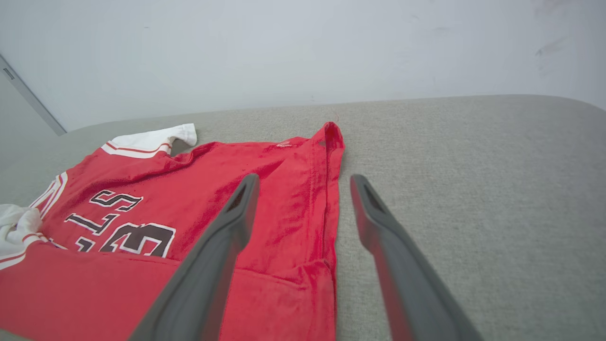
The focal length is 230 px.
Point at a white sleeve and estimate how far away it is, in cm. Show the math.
Location: (139, 146)
Edge pixels: (106, 152), (196, 135)
Size in pixels = sqrt((196 - 106)**2 + (152 - 135)**2) = 92 px
Physical size ~ 14.7 cm
Distance from the camera = focal length * physical size / size in pixels = 230 * 14.7 / 92 = 36.8 cm
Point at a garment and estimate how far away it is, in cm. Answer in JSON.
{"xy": [129, 207], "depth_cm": 25.8}
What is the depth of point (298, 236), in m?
0.195
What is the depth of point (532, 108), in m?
0.304
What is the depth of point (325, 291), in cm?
15.3
